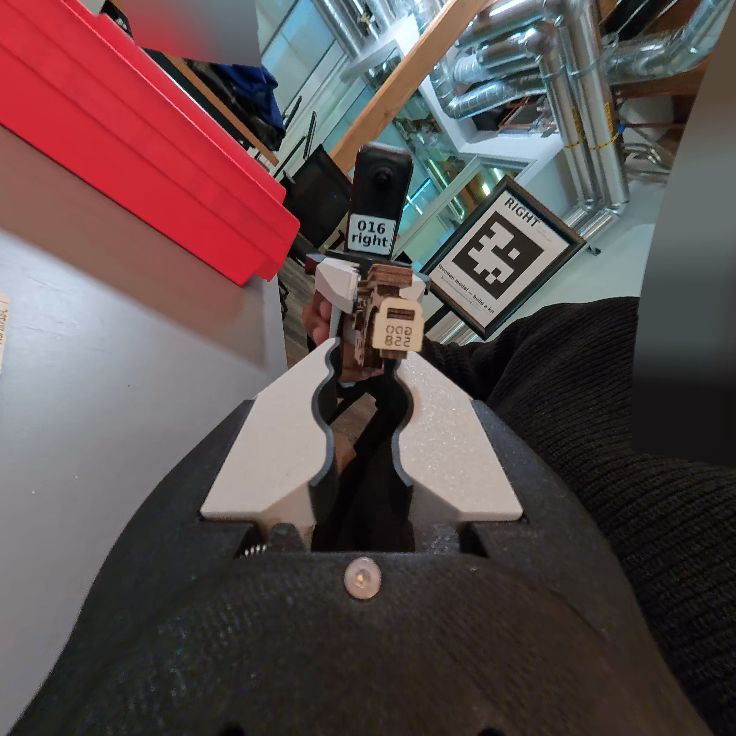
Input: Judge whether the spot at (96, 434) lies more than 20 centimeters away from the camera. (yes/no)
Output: no
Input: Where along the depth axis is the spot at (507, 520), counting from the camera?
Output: 6.3 centimeters
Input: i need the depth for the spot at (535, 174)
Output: 272.1 centimeters
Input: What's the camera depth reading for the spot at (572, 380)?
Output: 27.0 centimeters
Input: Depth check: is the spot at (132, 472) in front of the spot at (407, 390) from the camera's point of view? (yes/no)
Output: no
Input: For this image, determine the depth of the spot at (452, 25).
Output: 216.6 centimeters
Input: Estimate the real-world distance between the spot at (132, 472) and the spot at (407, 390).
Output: 12.9 centimeters
